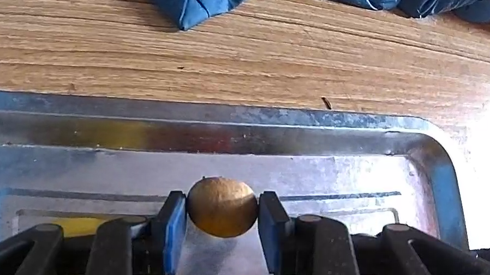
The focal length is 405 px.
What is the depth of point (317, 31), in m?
0.26
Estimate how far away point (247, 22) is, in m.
0.25
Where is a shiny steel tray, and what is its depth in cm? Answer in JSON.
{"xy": [164, 109], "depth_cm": 19.0}
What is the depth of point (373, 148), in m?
0.23
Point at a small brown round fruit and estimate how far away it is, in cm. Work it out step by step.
Location: (222, 204)
Edge pixels: (223, 177), (223, 238)
Apparent span = 238 − 177 = 61 px
Actual span ≈ 2.3 cm
Distance from the camera = focal length × actual span ÷ apparent span = 405 × 2.3 ÷ 61 = 15.3 cm
